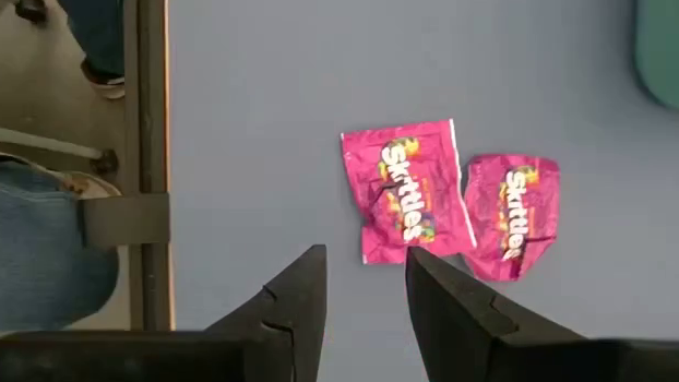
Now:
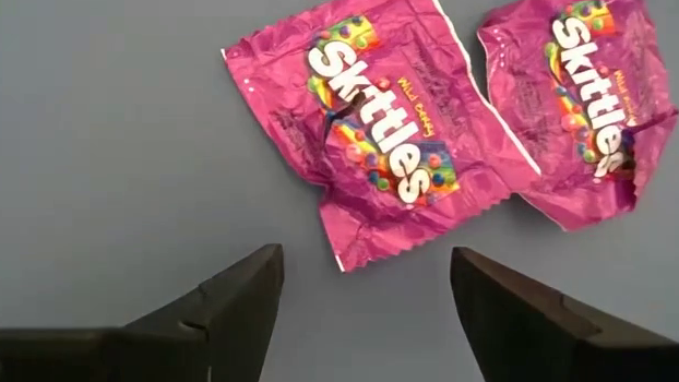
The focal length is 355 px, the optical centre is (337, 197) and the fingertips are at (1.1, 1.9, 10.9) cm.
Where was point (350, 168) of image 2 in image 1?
[385, 214]
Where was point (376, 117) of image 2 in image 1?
[405, 193]
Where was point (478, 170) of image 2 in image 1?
[445, 235]
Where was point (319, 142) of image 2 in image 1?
[374, 196]
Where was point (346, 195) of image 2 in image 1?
[377, 227]
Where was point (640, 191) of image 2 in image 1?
[522, 272]
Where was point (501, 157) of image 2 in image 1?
[459, 232]
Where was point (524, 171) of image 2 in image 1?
[468, 243]
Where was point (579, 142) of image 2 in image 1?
[500, 237]
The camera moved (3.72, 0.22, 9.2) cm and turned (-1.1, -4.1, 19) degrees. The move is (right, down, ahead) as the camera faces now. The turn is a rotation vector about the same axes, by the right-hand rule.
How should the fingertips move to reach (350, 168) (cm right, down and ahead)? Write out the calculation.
Match in image 1: (385, 214)
Lens distortion: small
Without the rotation = (385, 214) rotated by (1.1, 4.1, -19) degrees = (413, 187)
Disparity in x = 413 - 350 = 63 px
Pixels from centre = 413 - 337 = 76 px
Depth = (focal length × move right - pixels from centre × move ahead) / disparity = (355 × 3.72 - 76 × 9.2) / 63 = (1320.6 - 699.2) / 63 = 621.4 / 63 = 9.9 cm
Right of the camera = (x - centre x) × depth / focal length = (350 - 337) × 9.9 / 355 = 0.4 cm
Down from the camera = (y - centre y) × depth / focal length = (168 - 197) × 9.9 / 355 = -0.8 cm
Offset = (right, down, depth) - fingertips = (0.4, -0.8, 9.9) - (1.1, 1.9, 10.9) = (-0.7, -2.7, -1.0) cm
Is that point where the fingertips would close? no
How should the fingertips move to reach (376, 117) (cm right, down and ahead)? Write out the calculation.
Match in image 1: (405, 193)
Lens distortion: small
Without the rotation = (405, 193) rotated by (1.1, 4.1, -19) degrees = (425, 160)
Disparity in x = 425 - 376 = 49 px
Pixels from centre = 425 - 337 = 88 px
Depth = (focal length × move right - pixels from centre × move ahead) / disparity = (355 × 3.72 - 88 × 9.2) / 49 = (1320.6 - 809.6) / 49 = 511 / 49 = 10.4 cm
Right of the camera = (x - centre x) × depth / focal length = (376 - 337) × 10.4 / 355 = 1.1 cm
Down from the camera = (y - centre y) × depth / focal length = (117 - 197) × 10.4 / 355 = -2.3 cm
Offset = (right, down, depth) - fingertips = (1.1, -2.3, 10.4) - (1.1, 1.9, 10.9) = (0.0, -4.2, -0.5) cm
Is that point where the fingertips would close? no
